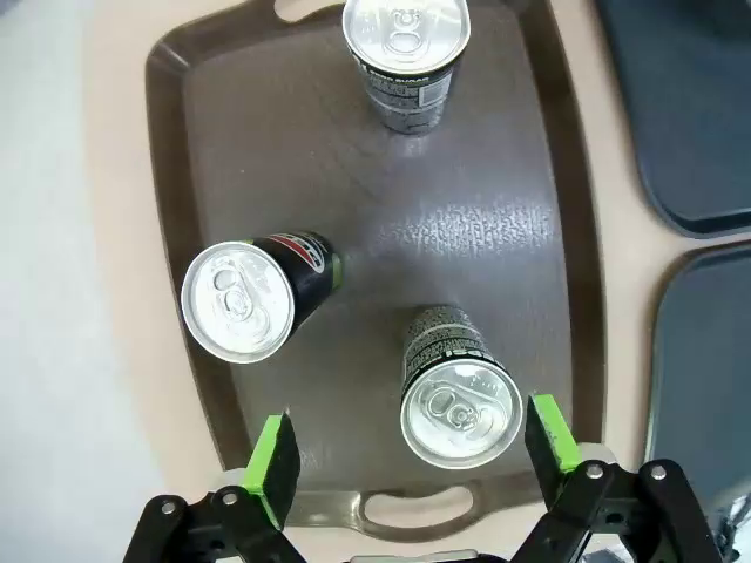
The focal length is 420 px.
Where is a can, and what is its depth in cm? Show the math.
Location: (462, 411)
Endpoints: (403, 387), (516, 387)
Span in the image = 516 - 403 = 113 px
Real span ~ 4.9 cm
Depth = focal length * real span / span in the image = 420 * 4.9 / 113 = 18.2 cm
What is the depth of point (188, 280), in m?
0.169
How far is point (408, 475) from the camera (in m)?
0.315
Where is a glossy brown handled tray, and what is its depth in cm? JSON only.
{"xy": [462, 214], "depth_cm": 27.1}
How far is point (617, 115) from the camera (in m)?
0.252
